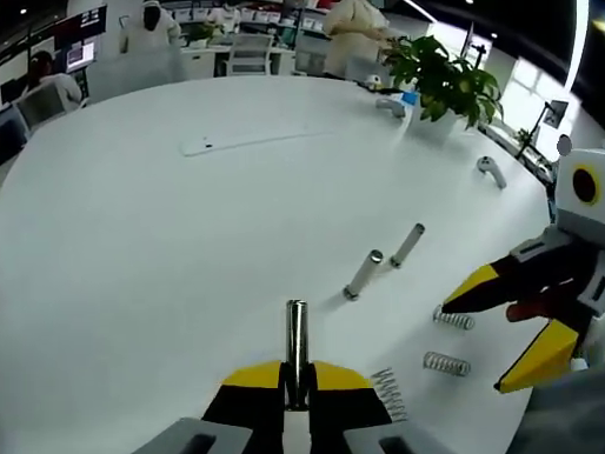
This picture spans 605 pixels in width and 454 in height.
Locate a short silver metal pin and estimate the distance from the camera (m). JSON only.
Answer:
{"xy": [297, 331], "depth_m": 0.121}

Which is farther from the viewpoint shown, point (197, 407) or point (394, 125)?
point (394, 125)

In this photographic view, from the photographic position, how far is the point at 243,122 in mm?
474

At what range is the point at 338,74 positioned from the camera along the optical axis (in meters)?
1.253

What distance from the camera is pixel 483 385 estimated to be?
6.59 inches

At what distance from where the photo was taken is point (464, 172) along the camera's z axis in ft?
1.849

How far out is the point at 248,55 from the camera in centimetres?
228.1

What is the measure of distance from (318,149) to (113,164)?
0.359 m

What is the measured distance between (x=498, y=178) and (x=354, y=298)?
2.314 ft

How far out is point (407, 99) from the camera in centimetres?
115.0

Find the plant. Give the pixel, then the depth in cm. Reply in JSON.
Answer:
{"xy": [447, 79], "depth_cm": 51.4}

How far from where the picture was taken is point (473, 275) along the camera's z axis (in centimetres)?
14.5

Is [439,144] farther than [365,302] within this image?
Yes

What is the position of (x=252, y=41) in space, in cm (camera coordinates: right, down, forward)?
(-54.2, -208.3, 217.1)

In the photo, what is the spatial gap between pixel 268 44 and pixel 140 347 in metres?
3.067

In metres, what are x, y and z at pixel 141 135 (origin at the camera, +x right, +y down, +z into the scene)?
(-0.311, -0.186, 0.391)

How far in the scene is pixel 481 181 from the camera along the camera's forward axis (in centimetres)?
56.1

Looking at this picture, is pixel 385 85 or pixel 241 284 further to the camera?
pixel 385 85

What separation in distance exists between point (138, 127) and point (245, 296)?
1.519 feet
